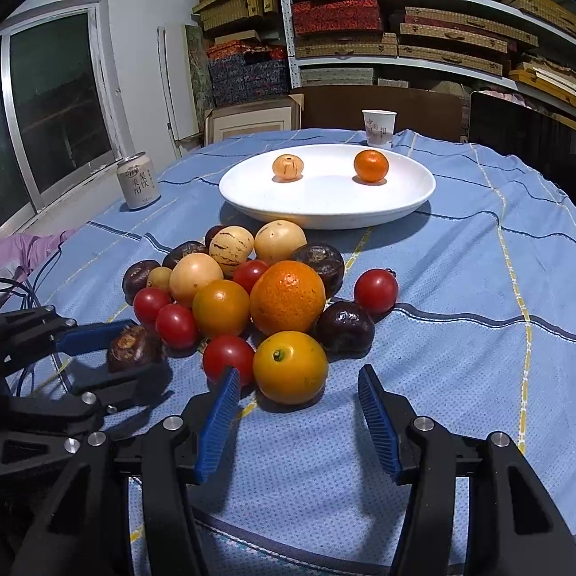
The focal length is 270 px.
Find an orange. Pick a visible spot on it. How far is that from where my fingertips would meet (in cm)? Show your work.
Where the fingertips would meet: pixel (302, 377), depth ≈ 12.9 cm
Orange: pixel (287, 297), depth ≈ 14.5 cm
Forward = object depth − fingertip depth = 14.5 − 12.9 = 1.6 cm
Right of the fingertips ≈ -0.8 cm
Down from the fingertips ≈ -3.9 cm
Distance = √(forward² + right² + down²) = √(1.6² + (-0.8)² + (-3.9)²) = 4.3 cm
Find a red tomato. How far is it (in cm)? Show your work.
Position in the image: (376, 289)
Edges: (353, 291), (398, 291)
Apparent size = 398 − 353 = 45 px
Real size ≈ 2.9 cm
Distance = focal length × real size / apparent size = 270 × 2.9 / 45 = 17.4 cm
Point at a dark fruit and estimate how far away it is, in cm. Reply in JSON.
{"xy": [321, 257], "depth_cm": 19.6}
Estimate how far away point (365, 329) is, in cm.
14.6
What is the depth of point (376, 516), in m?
0.09
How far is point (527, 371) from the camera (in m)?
0.12
